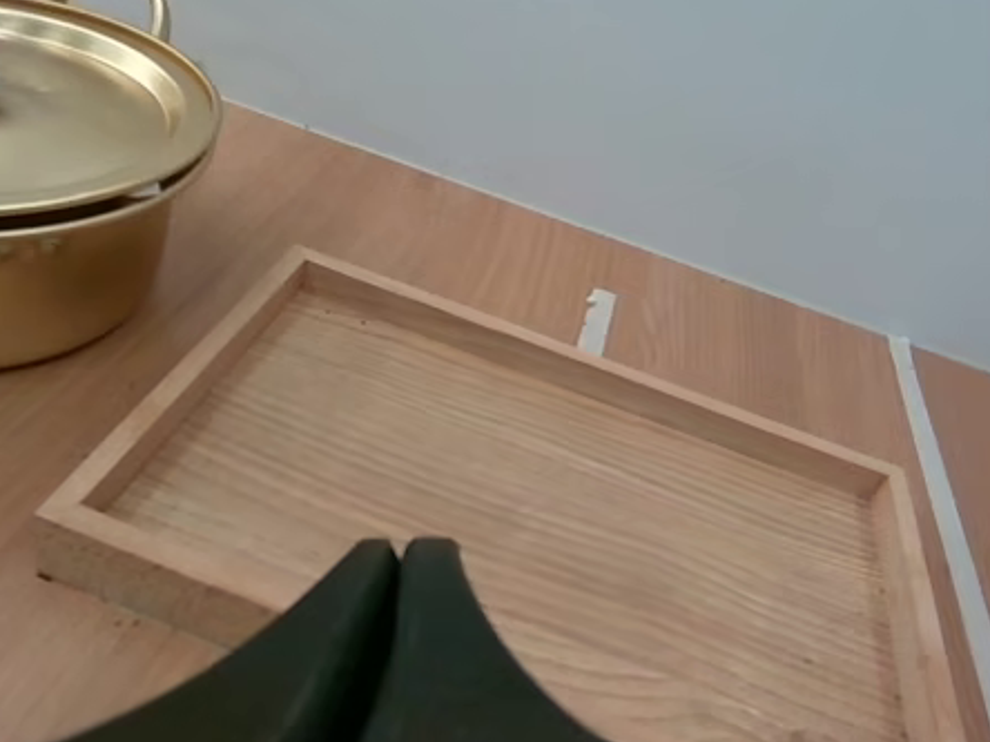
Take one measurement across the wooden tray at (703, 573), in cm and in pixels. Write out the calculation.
Real span ≈ 26.0 cm
Opposite edges: (154, 389), (959, 725)
Span in the image = √((959 - 154)² + (725 - 389)²) = 872 px
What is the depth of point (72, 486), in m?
0.232
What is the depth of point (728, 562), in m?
0.297
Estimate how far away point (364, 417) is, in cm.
30.7
